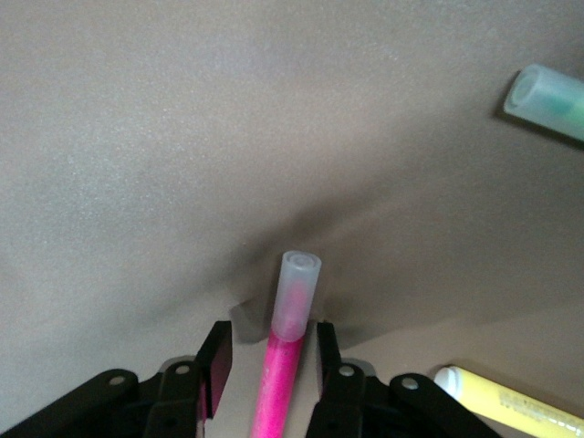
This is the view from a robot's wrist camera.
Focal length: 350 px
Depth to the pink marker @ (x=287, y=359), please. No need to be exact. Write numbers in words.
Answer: One hundred fifty-two millimetres.
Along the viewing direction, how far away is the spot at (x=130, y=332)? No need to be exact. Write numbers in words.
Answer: One hundred seventy-three millimetres.
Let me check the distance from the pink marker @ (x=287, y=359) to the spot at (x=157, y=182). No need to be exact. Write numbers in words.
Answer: Ninety-two millimetres.
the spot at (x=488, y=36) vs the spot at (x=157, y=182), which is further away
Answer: The spot at (x=157, y=182).
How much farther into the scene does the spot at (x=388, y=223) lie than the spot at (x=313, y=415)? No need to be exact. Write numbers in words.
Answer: Fifty-two millimetres.
